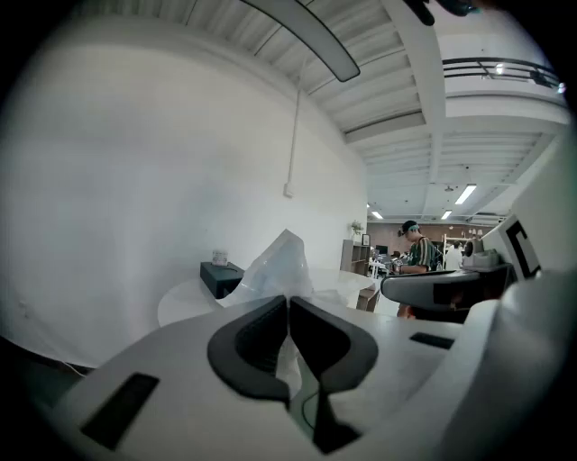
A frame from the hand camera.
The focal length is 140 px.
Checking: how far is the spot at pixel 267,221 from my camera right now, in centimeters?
90

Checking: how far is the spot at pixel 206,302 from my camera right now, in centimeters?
37

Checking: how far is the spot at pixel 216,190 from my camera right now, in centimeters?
67

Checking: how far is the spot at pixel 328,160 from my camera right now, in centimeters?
143

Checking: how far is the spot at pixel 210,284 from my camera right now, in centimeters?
44

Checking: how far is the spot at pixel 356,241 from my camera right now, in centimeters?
211

